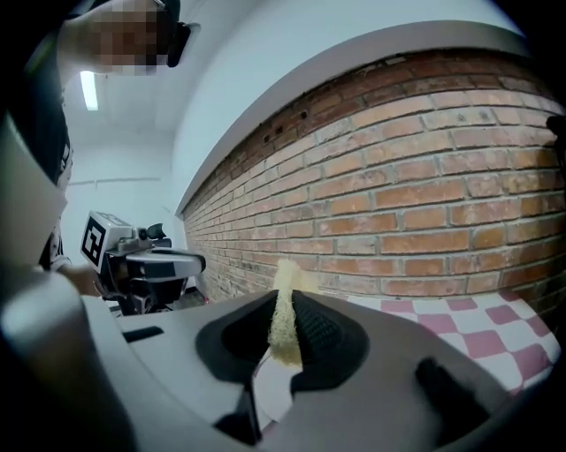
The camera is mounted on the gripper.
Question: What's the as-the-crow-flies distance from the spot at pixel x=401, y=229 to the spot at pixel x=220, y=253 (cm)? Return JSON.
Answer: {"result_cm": 108.8}

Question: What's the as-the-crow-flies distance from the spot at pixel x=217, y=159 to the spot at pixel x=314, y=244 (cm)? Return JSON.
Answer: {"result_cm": 74.3}

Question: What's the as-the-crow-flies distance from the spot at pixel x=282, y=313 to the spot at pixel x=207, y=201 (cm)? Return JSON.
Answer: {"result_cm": 123.0}

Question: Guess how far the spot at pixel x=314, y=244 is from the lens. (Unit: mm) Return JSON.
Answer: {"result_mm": 438}

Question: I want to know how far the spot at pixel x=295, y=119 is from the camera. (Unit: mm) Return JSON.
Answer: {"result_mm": 419}

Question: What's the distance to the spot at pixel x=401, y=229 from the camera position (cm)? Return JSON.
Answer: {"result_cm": 26.7}

